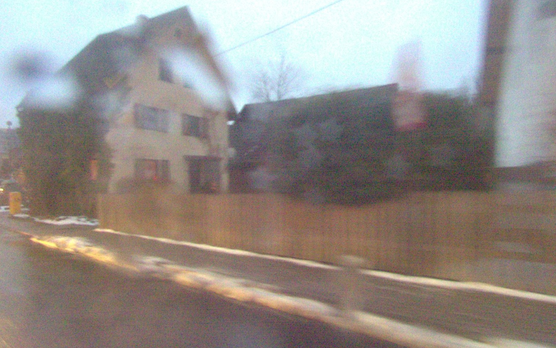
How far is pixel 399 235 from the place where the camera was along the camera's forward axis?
5497mm

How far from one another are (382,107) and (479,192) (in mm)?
1858

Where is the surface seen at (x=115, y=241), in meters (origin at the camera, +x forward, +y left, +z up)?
(10.44, 4.58, -1.86)

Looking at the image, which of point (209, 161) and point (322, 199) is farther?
point (209, 161)

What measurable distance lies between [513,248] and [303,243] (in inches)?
137

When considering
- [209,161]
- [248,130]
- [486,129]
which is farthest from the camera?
[248,130]

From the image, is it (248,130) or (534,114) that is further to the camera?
(248,130)

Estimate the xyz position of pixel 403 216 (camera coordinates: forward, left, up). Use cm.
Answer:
(543, -189, -62)

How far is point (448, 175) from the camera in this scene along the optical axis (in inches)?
215

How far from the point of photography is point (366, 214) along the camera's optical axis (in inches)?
230

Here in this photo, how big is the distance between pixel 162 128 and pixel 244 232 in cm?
1326

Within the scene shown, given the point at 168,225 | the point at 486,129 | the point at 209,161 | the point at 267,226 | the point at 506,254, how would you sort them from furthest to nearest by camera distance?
the point at 209,161 → the point at 168,225 → the point at 267,226 → the point at 486,129 → the point at 506,254

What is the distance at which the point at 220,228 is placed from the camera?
848 cm

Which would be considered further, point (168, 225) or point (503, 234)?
point (168, 225)

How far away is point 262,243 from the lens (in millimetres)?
7435

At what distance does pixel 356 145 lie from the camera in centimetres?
583

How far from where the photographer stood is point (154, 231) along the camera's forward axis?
1041cm

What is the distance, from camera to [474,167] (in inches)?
221

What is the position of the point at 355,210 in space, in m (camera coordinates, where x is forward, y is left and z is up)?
(6.00, -1.27, -0.59)

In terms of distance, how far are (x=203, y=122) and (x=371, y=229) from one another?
17.6 meters

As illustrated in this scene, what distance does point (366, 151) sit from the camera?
18.7 feet

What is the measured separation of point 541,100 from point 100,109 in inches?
653

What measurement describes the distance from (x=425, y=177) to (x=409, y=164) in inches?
11.7
